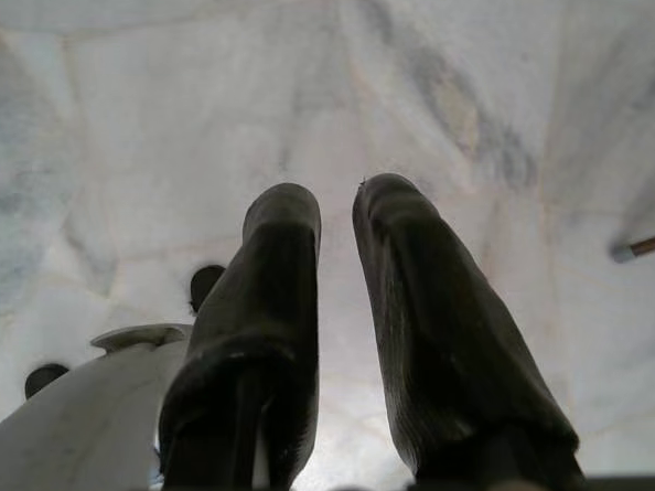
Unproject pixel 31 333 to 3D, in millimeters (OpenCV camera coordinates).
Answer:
(-404, 121, 615)

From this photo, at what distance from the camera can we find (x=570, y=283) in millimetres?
662

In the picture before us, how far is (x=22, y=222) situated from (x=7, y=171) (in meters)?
0.071

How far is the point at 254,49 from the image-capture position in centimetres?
61.9

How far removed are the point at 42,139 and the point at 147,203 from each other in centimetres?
16.2

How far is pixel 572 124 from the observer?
65.7 cm

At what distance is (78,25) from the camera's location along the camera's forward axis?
0.603m

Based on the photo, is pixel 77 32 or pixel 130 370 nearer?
pixel 130 370

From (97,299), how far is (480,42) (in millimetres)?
652

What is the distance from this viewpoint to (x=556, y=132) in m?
0.653

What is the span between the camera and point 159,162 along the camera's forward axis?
2.021 feet

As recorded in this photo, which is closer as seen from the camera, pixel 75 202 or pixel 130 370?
pixel 130 370

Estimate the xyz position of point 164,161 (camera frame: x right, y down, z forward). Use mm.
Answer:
(-223, -115, 616)

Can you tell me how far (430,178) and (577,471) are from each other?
59.7 cm

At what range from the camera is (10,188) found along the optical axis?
606mm

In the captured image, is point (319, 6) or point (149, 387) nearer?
point (149, 387)

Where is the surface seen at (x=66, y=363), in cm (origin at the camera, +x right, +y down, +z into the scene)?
(-35.9, 16.2, 62.0)

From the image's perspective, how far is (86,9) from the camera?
60.3 cm

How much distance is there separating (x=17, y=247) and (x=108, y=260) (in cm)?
12.3

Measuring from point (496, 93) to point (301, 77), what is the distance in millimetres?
283

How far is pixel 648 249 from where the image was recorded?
0.634 m
